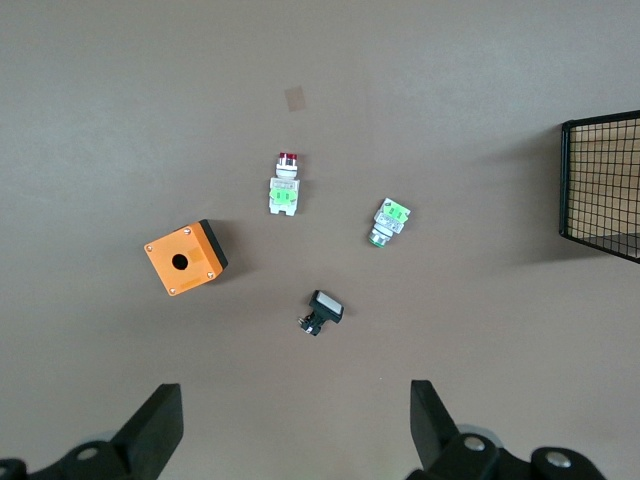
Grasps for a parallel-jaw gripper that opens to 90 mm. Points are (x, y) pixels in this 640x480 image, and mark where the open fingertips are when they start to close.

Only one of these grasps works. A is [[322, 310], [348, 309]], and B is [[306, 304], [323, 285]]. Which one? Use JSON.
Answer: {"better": "B", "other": "finger_hits_object"}

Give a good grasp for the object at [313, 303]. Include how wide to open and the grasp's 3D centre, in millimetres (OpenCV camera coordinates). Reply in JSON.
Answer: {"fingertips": [[307, 287], [347, 317]], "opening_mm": 74, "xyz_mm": [7, 86, 569]}

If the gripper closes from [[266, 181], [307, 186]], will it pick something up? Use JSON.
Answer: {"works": true}

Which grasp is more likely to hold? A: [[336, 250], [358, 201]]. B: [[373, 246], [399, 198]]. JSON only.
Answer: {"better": "B", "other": "misses"}

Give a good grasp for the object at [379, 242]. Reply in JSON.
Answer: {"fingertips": [[366, 211], [403, 233]]}

